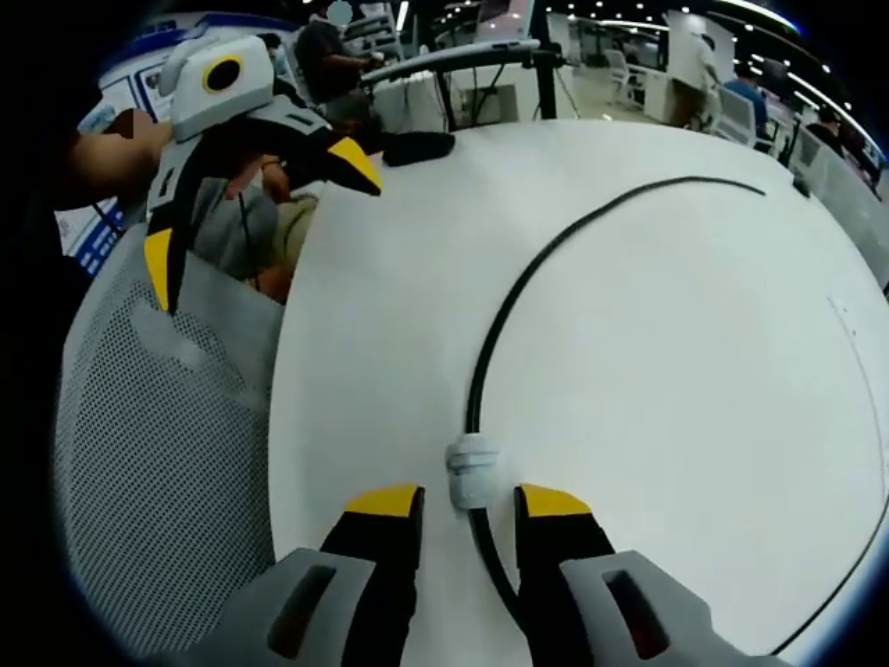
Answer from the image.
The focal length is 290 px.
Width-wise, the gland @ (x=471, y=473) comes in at 2.2 cm.
